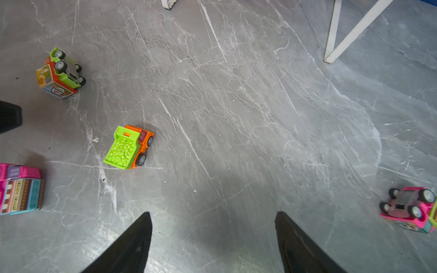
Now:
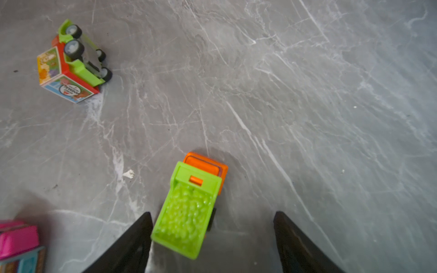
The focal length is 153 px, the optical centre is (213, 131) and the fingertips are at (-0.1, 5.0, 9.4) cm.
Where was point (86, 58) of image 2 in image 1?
[68, 71]
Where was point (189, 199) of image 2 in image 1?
[123, 144]
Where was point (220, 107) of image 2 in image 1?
[154, 101]
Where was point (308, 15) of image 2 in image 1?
[217, 44]
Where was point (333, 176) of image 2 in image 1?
[213, 137]
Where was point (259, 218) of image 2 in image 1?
[170, 160]
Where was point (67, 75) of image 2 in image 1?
[56, 82]
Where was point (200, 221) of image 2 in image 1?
[129, 154]
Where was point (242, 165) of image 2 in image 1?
[163, 133]
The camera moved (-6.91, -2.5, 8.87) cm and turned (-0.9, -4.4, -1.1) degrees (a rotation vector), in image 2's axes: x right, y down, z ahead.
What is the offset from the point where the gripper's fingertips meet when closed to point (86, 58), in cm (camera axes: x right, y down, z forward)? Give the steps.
Match in image 1: (68, 71)
Lens distortion: small, but non-square pixels can throw off triangulation
Depth ~ 11.8 cm
Right of the camera ~ -9.8 cm
Down from the camera ~ -5.3 cm
Offset = (right, down, depth) - fingertips = (-9.8, -5.3, 11.8) - (-0.1, 5.0, 9.4) = (-9.7, -10.3, 2.4) cm
Would the fingertips close on that exact spot? no
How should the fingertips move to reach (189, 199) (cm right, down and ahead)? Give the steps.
Match in image 1: (123, 144)
Lens distortion: small
Without the rotation = (123, 144) rotated by (0.9, 4.4, 1.1) degrees = (138, 140)
Shift in y = 140 - 199 = -59 px
Pixels from centre = 140 - 131 = 9 px
Depth = (focal length * move down - pixels from centre * move ahead) / shift = (153 * (-2.5) - 9 * 8.87) / (-59) = (-382.5 - 79.83) / (-59) = -462.33 / (-59) = 7.8 cm
Right of the camera ~ -1.2 cm
Down from the camera ~ 3.2 cm
Offset = (right, down, depth) - fingertips = (-1.2, 3.2, 7.8) - (-0.1, 5.0, 9.4) = (-1.1, -1.8, -1.6) cm
Would the fingertips close on that exact spot? no
